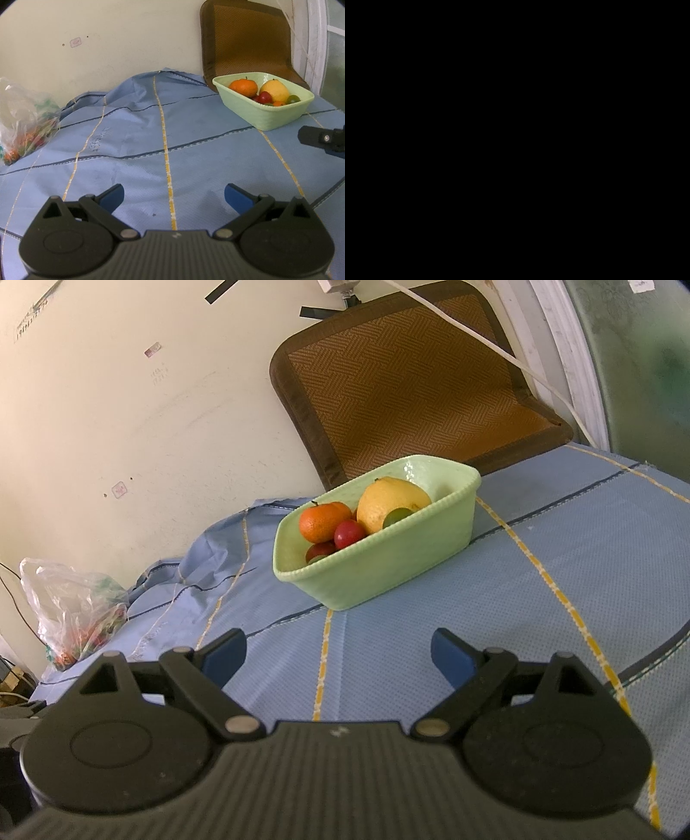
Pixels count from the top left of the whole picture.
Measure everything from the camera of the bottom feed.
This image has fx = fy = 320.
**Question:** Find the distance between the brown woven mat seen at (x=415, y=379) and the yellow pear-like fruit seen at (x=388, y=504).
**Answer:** Approximately 0.285 m

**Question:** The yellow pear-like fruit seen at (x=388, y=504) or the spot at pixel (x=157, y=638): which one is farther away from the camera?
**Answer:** The spot at pixel (x=157, y=638)

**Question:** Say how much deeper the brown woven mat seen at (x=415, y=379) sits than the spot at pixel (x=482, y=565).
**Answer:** Approximately 0.201 m

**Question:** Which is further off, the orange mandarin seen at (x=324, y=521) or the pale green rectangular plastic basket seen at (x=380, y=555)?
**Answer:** The orange mandarin

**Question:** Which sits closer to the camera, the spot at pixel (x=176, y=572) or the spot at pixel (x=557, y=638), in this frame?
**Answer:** The spot at pixel (x=557, y=638)

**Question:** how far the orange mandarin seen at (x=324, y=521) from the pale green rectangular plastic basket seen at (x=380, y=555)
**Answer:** Approximately 0.083 m

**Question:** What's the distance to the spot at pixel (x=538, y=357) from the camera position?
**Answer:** Approximately 0.374 m

